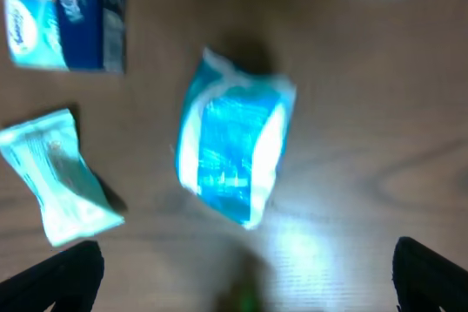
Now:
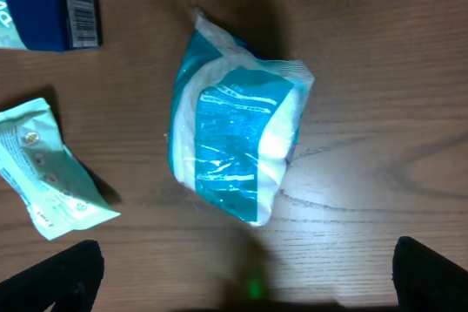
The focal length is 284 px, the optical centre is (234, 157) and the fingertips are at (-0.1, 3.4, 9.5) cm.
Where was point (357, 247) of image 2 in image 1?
[340, 256]
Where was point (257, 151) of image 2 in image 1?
[251, 156]
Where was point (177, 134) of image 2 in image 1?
[184, 142]
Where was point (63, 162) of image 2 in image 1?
[78, 170]
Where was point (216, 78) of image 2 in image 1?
[218, 95]
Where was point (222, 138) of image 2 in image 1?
[222, 145]
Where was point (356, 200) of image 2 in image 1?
[337, 211]
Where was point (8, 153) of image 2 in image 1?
[31, 156]
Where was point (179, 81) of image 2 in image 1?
[188, 98]
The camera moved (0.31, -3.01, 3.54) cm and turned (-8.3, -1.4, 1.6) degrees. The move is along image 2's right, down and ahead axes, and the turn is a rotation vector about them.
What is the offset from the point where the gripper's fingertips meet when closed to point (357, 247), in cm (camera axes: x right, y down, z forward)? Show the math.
Match in image 1: (340, 256)
Lens distortion: small
Without the rotation = (340, 256) rotated by (8.3, 1.4, -1.6) degrees = (346, 210)
Shift in y = 210 − 247 = -37 px
Pixels from centre = 210 − 157 = 53 px
Depth = (focal length × move down − pixels from centre × move ahead) ÷ shift = (284 × (-3.01) − 53 × 3.54) ÷ (-37) = (-854.84 − 187.62) ÷ (-37) = -1042.46 ÷ (-37) = 28.2 cm
Right of the camera = (x − centre x) × depth ÷ focal length = (357 − 234) × 28.2 ÷ 284 = 12.2 cm
Down from the camera = (y − centre y) × depth ÷ focal length = (247 − 157) × 28.2 ÷ 284 = 8.9 cm
From the fingertips = (right, down, depth) − fingertips = (12.2, 8.9, 28.2) − (-0.1, 3.4, 9.5) = (12.3, 5.5, 18.7) cm
If I closed now, would that point be between the fingertips? no
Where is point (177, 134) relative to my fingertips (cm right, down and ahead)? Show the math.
Match in image 1: (184, 142)
Lens distortion: small
Without the rotation = (184, 142) rotated by (8.3, 1.4, -1.6) degrees = (189, 102)
Shift in y = 102 − 134 = -32 px
Pixels from centre = 102 − 157 = -55 px
Depth = (focal length × move down − pixels from centre × move ahead) ÷ shift = (284 × (-3.01) − (-55) × 3.54) ÷ (-32) = (-854.84 − (-194.7)) ÷ (-32) = -660.14 ÷ (-32) = 20.6 cm
Right of the camera = (x − centre x) × depth ÷ focal length = (177 − 234) × 20.6 ÷ 284 = -4.1 cm
Down from the camera = (y − centre y) × depth ÷ focal length = (134 − 157) × 20.6 ÷ 284 = -1.7 cm
From the fingertips = (right, down, depth) − fingertips = (-4.1, -1.7, 20.6) − (-0.1, 3.4, 9.5) = (-4.0, -5.1, 11.1) cm
If I closed now, would that point be between the fingertips? no
